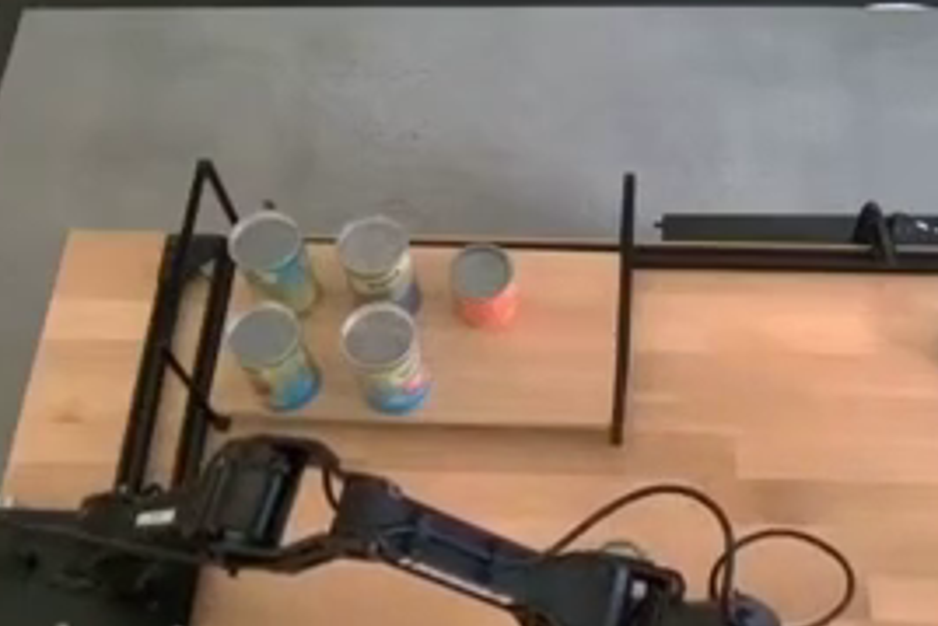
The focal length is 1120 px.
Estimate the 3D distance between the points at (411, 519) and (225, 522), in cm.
11.8
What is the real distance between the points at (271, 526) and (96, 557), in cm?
24.6
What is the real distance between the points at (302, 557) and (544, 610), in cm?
16.7
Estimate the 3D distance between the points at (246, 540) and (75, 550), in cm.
28.1
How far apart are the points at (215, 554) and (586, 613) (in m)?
0.25
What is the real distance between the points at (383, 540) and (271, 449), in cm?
10.7
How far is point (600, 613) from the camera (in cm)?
79.1
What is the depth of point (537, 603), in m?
0.77
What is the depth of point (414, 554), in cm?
72.9
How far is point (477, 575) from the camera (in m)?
0.75
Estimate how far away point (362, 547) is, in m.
0.71
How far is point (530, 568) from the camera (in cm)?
77.7
